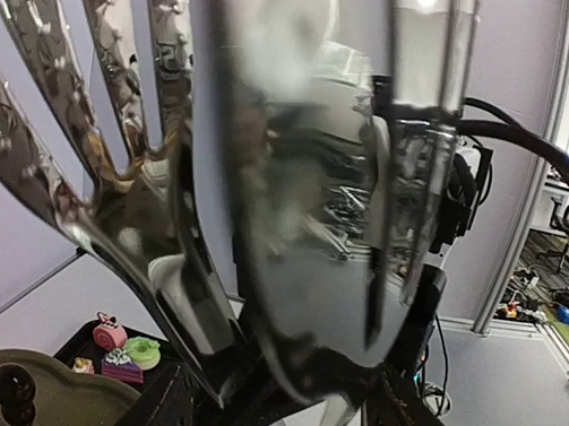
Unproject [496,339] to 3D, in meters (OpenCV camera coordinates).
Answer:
(0.534, 0.330, 0.847)

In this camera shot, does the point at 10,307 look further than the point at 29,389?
Yes

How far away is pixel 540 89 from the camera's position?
2.252ft

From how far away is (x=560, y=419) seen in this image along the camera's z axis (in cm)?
57.6

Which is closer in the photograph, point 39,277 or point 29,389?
point 29,389

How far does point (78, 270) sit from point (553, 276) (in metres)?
4.383

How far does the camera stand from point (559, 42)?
64.1 centimetres

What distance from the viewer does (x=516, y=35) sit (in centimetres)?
65.7

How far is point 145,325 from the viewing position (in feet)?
2.350

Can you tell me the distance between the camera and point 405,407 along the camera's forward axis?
7.3 centimetres

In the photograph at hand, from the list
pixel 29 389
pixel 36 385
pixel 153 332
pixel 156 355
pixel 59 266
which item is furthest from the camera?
pixel 59 266

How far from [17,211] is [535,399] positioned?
3.748 feet

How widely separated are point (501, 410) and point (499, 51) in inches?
28.92

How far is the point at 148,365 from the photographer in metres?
0.595

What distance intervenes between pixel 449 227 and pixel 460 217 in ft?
0.043

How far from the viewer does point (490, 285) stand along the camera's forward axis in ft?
2.788

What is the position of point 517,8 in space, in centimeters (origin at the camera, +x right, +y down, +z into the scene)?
(50.2, -42.7, 63.6)

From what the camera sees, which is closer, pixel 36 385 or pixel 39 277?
pixel 36 385

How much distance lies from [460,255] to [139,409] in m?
0.888

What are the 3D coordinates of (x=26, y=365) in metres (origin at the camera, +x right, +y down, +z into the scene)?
(-0.220, 0.136, 0.264)

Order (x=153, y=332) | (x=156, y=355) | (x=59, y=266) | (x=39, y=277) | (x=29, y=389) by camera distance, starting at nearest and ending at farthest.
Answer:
(x=29, y=389) < (x=156, y=355) < (x=153, y=332) < (x=39, y=277) < (x=59, y=266)

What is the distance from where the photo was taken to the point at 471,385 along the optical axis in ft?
2.237

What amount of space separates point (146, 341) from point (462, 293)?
72.0 cm
